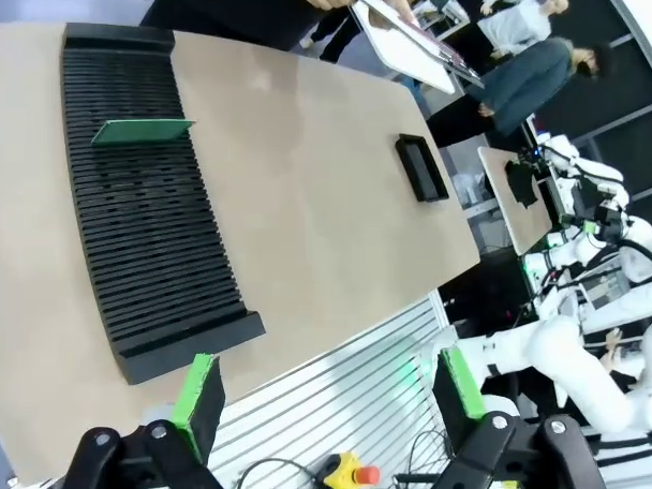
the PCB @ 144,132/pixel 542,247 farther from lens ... pixel 542,247
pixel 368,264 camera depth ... 0.73 metres
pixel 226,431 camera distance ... 0.58 metres
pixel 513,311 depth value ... 2.04 metres
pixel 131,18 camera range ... 1.49 metres
